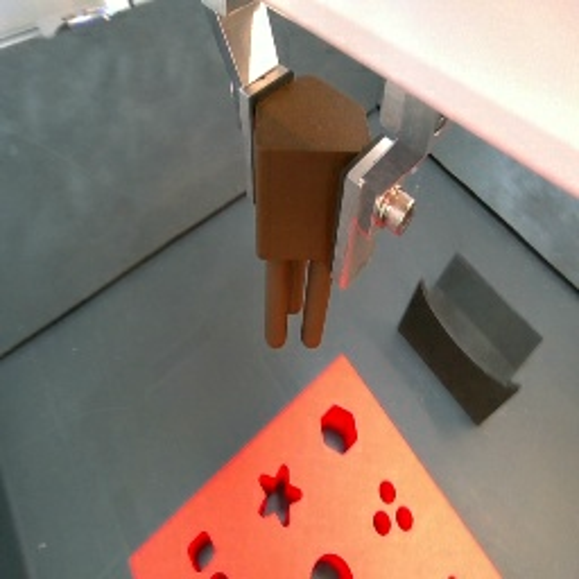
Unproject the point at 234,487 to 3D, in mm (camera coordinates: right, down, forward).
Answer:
(-41, 123, 297)

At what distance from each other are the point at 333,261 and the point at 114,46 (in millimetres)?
399

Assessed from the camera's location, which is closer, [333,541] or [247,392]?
[333,541]

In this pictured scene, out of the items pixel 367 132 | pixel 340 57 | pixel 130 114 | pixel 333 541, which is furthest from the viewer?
pixel 340 57

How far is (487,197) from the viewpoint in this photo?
53.0 cm

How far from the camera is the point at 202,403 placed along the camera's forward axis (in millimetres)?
378

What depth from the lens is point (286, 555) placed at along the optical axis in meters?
0.28

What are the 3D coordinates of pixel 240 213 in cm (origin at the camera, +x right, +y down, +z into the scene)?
(-5.9, -8.3, 49.9)

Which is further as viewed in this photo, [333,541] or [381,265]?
[381,265]

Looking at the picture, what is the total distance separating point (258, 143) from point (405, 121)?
0.159 ft

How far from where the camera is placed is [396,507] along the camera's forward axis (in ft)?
0.98

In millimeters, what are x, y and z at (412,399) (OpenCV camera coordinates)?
(145, 90, 394)

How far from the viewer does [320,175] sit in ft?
0.41

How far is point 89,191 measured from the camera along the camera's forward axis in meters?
0.41

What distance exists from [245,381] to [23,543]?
0.741 ft

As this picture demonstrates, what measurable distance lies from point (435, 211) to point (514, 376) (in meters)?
0.20

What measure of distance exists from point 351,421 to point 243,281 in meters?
0.19

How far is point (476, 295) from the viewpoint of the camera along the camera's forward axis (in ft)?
1.41

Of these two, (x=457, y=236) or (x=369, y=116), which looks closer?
(x=457, y=236)

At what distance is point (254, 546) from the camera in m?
0.28

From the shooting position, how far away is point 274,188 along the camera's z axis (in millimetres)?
130

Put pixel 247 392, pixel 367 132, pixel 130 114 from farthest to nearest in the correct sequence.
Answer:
pixel 130 114, pixel 247 392, pixel 367 132

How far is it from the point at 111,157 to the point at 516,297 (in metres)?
0.53
